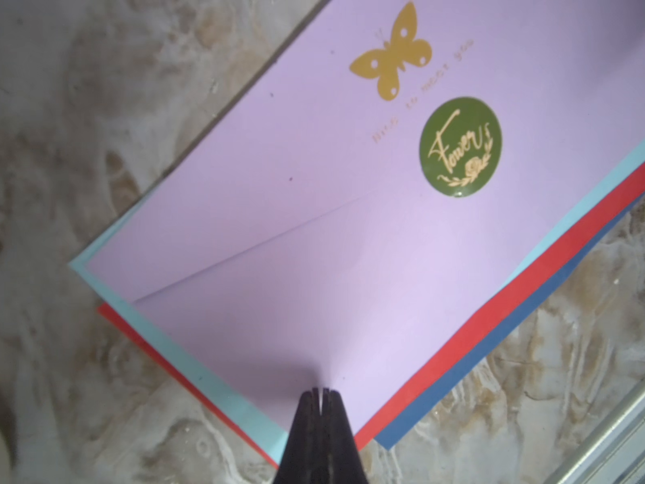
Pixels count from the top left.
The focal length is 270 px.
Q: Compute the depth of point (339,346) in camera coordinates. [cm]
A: about 10.7 cm
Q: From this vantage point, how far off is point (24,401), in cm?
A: about 9.0 cm
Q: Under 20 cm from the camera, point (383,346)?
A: yes
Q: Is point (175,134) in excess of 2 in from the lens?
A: yes
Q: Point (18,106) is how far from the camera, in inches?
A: about 3.0 in
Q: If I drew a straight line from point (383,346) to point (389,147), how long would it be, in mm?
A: about 73 mm
